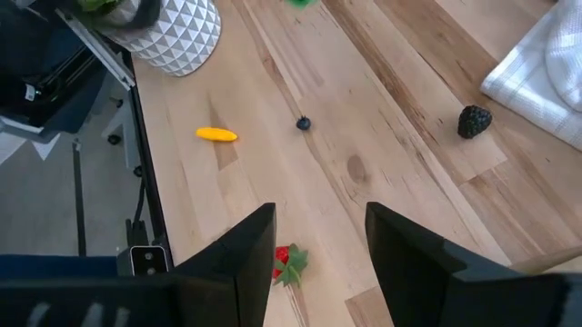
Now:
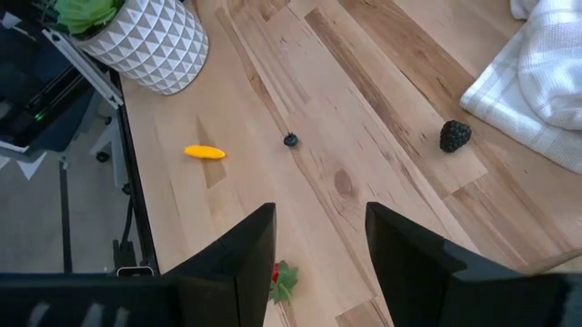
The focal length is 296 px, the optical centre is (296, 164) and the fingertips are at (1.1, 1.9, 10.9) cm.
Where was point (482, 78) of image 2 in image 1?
[506, 62]
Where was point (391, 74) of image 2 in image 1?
[409, 58]
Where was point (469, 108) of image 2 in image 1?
[490, 93]
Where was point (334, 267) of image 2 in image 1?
[344, 251]
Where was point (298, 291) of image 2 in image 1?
[308, 274]
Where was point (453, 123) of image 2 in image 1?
[473, 109]
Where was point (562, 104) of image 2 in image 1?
out of view
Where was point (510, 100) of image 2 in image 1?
[535, 85]
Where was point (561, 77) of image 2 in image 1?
out of view
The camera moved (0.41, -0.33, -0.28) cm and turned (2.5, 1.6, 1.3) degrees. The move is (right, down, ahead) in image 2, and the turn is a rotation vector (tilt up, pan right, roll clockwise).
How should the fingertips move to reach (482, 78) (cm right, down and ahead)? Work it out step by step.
Match in image 1: (506, 62)
Lens distortion: small
With the camera's turn undone = (506, 62) rotated by (-2.5, -1.6, -1.3) degrees = (489, 74)
Parallax in x = 489 − 482 = 7 px, too small to triangulate
Estimated depth ≈ 25.5 cm
Right of the camera ≈ 16.2 cm
Down from the camera ≈ -7.5 cm
From the fingertips = (right, down, depth) − fingertips = (16.2, -7.5, 25.5) − (1.1, 1.9, 10.9) = (15.1, -9.4, 14.6) cm
If I closed now, would that point be between the fingertips? no
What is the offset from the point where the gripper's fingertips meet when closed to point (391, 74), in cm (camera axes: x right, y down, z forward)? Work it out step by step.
Match in image 1: (409, 58)
Lens distortion: small
With the camera's turn undone = (409, 58) rotated by (-2.5, -1.6, -1.3) degrees = (396, 71)
Parallax in x = 396 − 391 = 5 px, too small to triangulate
Estimated depth ≈ 30.2 cm
Right of the camera = (x − centre x) × depth ÷ focal length = (391 − 296) × 30.2 ÷ 296 = 9.7 cm
Down from the camera = (y − centre y) × depth ÷ focal length = (74 − 164) × 30.2 ÷ 296 = -9.2 cm
From the fingertips = (right, down, depth) − fingertips = (9.7, -9.2, 30.2) − (1.1, 1.9, 10.9) = (8.6, -11.1, 19.3) cm
If I closed now, would that point be between the fingertips? no
